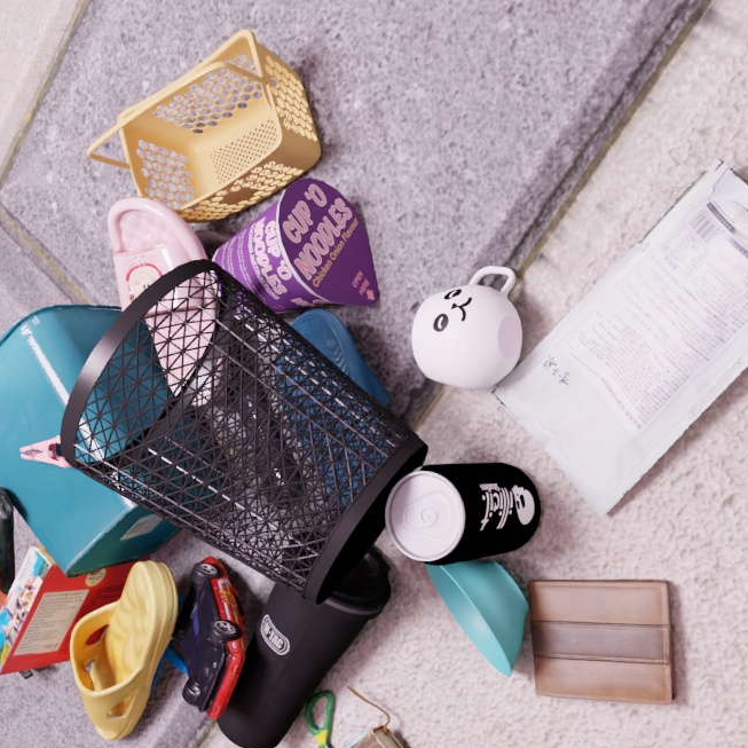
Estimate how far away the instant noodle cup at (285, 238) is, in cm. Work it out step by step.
Edges: (211, 259), (373, 259)
Actual span ≈ 15.7 cm
Span in pixels = 373 - 211 = 162 px
Focal length ≈ 1050 px
Distance from the camera = focal length * actual span / span in pixels = 1050 * 15.7 / 162 = 101.8 cm
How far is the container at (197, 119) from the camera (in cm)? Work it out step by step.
Edges: (138, 193), (301, 79)
Actual span ≈ 19.4 cm
Span in pixels = sqrt((301 - 138)^2 + (193 - 79)^2) = 199 px
Distance from the camera = focal length * actual span / span in pixels = 1050 * 19.4 / 199 = 102.4 cm
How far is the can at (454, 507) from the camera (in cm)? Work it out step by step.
Edges: (385, 518), (541, 507)
Actual span ≈ 13.0 cm
Span in pixels = sqrt((541 - 385)^2 + (518 - 507)^2) = 156 px
Distance from the camera = focal length * actual span / span in pixels = 1050 * 13.0 / 156 = 87.5 cm
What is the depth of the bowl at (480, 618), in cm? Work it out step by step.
Edges: (429, 564), (510, 674)
Actual span ≈ 11.7 cm
Span in pixels = sqrt((510 - 429)^2 + (674 - 564)^2) = 137 px
Distance from the camera = focal length * actual span / span in pixels = 1050 * 11.7 / 137 = 89.7 cm
